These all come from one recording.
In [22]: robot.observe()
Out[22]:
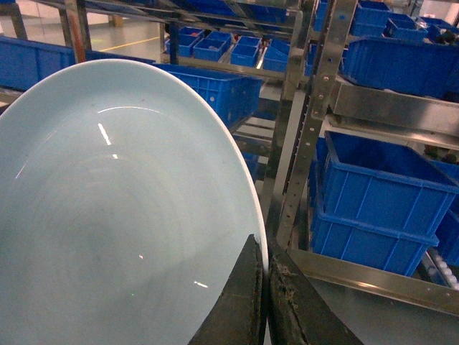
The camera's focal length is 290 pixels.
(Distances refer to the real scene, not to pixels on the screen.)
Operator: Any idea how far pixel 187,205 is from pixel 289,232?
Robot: 1052 mm
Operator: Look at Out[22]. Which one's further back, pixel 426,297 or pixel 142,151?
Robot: Pixel 426,297
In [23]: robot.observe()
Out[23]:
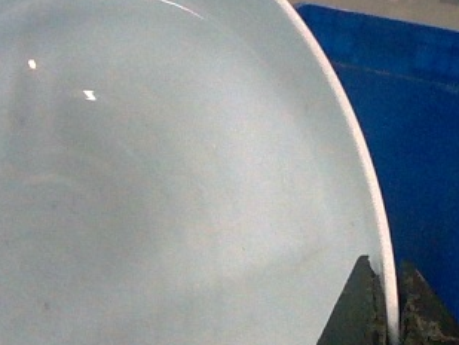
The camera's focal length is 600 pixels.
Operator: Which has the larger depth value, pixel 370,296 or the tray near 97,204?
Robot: The tray near 97,204
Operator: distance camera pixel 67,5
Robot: 147 mm
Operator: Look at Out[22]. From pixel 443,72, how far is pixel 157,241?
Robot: 1290 mm
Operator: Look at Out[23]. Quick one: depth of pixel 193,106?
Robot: 130 mm
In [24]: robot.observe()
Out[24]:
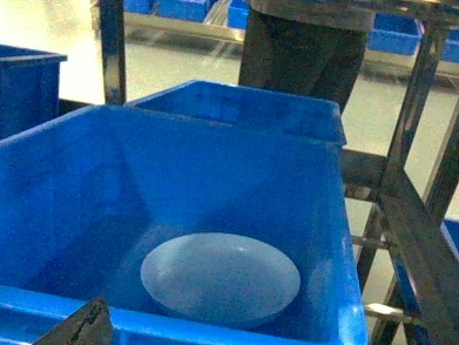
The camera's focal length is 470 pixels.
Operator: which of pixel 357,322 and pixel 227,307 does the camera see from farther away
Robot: Pixel 227,307
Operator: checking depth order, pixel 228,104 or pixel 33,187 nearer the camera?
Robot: Pixel 33,187
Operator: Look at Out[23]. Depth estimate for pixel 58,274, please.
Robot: 146 mm
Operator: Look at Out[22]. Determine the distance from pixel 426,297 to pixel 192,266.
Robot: 1130 mm
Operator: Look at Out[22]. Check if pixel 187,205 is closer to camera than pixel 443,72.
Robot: Yes
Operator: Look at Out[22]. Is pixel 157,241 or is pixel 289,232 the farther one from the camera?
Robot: Pixel 289,232
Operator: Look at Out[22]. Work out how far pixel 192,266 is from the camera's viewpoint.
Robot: 117 mm
